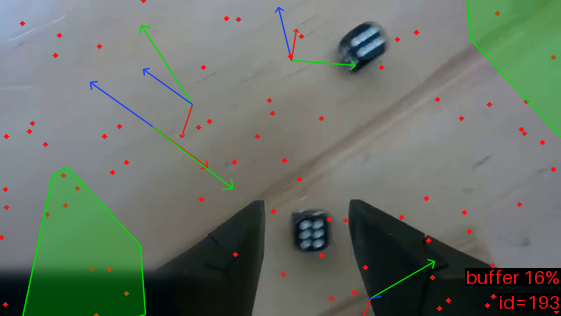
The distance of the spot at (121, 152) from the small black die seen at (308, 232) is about 3 inches.
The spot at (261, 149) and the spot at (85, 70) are 3 inches apart.
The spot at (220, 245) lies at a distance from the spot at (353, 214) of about 2 inches.
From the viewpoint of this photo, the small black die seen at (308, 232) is 4 inches away.
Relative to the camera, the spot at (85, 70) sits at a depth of 5 inches.
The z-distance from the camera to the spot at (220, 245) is 3 inches.
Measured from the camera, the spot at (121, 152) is 5 inches away.
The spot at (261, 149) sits 5 inches from the camera.
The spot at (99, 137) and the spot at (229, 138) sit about 2 inches from each other.
